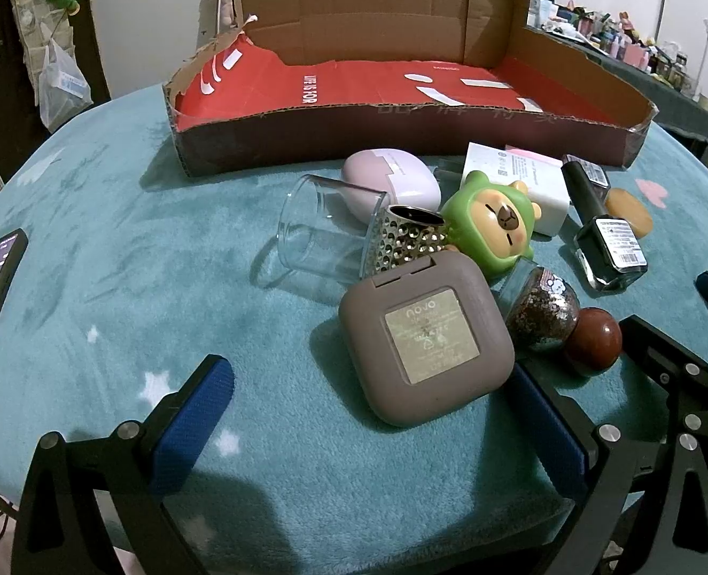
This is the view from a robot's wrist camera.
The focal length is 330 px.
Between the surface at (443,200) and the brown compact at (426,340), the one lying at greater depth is the surface at (443,200).
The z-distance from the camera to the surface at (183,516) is 8 cm.
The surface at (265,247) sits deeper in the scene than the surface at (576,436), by 9 cm.
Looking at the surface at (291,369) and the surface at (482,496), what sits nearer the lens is the surface at (482,496).
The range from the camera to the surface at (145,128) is 26 cm.
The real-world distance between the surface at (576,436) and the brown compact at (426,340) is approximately 5 cm.
